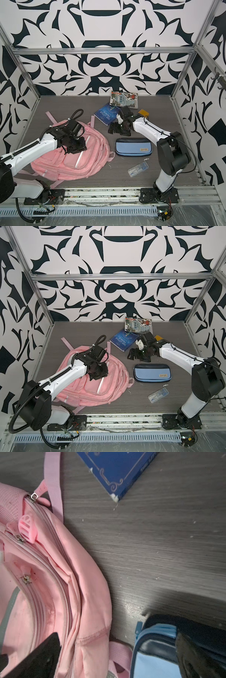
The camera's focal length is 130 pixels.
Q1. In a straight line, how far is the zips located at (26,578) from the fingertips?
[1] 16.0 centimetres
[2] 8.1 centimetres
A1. [1] 16.0 centimetres

